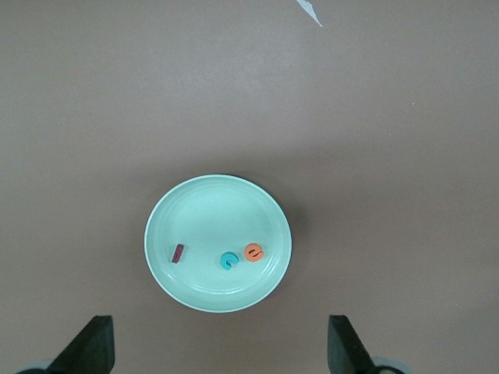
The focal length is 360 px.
How broad is the green plate seen at (216, 214), in inches? 7.7
Camera distance of the green plate seen at (216, 214), in inches? 19.6
